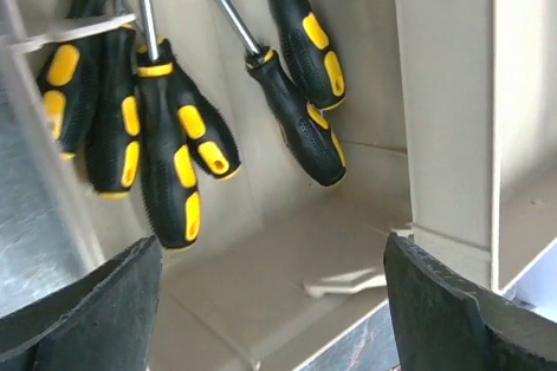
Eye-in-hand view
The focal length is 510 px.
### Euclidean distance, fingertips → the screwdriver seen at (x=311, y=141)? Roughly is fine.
That's about 18 centimeters.

